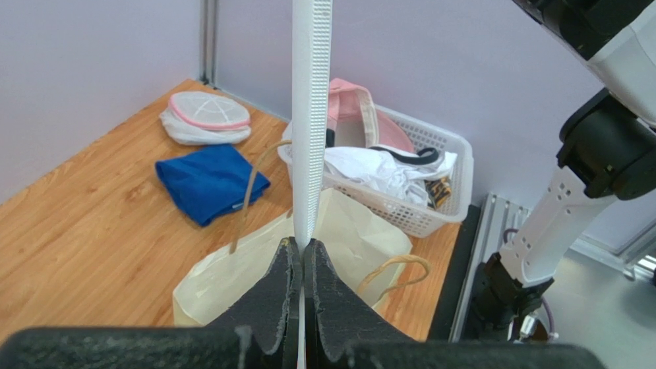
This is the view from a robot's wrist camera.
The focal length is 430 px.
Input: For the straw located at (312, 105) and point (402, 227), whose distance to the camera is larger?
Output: Of the straw located at (312, 105) and point (402, 227), the more remote from the camera is point (402, 227).
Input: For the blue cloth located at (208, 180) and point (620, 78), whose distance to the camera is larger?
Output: Of the blue cloth located at (208, 180) and point (620, 78), the more remote from the camera is the blue cloth located at (208, 180).
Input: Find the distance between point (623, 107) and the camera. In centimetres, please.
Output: The distance between the lens and point (623, 107) is 44.0 centimetres.
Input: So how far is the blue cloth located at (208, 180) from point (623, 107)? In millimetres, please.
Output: The distance from the blue cloth located at (208, 180) to point (623, 107) is 605 millimetres.
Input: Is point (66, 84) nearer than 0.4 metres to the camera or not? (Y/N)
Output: N
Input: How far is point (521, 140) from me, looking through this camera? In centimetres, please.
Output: Measured from the camera, point (521, 140) is 86.4 centimetres away.
